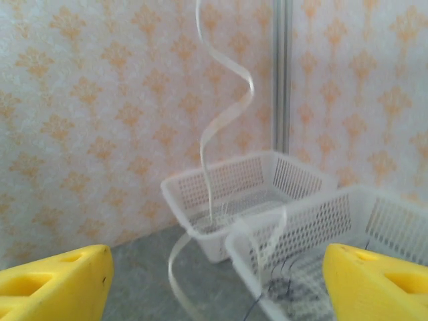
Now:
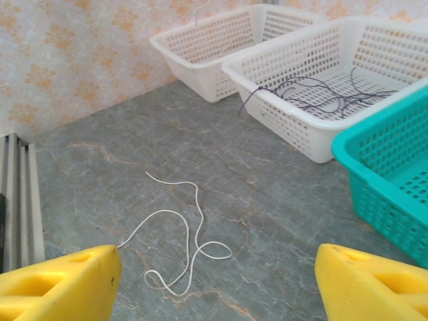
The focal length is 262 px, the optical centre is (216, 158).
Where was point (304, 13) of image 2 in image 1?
[314, 170]
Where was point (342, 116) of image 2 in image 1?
hidden
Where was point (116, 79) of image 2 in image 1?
[122, 217]
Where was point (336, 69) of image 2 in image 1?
[347, 234]
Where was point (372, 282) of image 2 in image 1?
on the gripper
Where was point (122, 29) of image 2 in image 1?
[136, 174]
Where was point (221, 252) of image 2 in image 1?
out of view
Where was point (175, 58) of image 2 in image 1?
[180, 218]
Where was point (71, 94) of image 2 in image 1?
[74, 232]
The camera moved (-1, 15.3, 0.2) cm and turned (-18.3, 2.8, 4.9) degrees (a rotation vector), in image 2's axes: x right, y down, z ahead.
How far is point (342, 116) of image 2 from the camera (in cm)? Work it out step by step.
Same point in image 1: hidden, so can't triangulate
Estimated depth ≈ 46.0 cm
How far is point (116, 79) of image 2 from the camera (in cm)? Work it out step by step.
Same point in image 1: (122, 217)
Lens distortion: small
Corrected for the turn = (122, 217) rotated by (18.3, -2.8, -4.9) degrees = (112, 141)
Parallax in y = 141 - 79 = 62 px
Pixels from centre = 141 - 158 = -17 px
Depth = (focal length · move down - pixels from centre · move ahead) / parallax = (262 · 15.3 - (-17) · 0.2) / 62 = (4008.6 - (-3.4)) / 62 = 4012 / 62 = 64.7 cm
